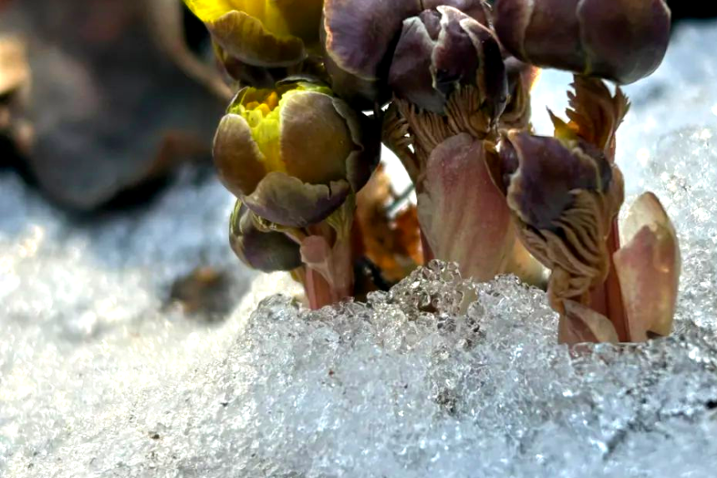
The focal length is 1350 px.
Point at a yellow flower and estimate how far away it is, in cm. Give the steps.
Location: (294, 152)
Edges: (214, 147), (377, 157)
Size in the image = √((377 - 214)² + (157 - 147)²) = 163 px
Real size ≈ 1.5 cm
Distance = focal length × real size / size in the image = 1350 × 1.5 / 163 = 12.4 cm
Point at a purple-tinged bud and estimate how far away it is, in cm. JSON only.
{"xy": [585, 10], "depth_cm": 11.9}
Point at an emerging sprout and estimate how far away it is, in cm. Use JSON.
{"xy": [434, 107], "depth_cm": 12.8}
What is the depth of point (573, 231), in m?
0.126
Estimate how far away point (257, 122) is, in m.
0.126
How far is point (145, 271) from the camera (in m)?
0.214
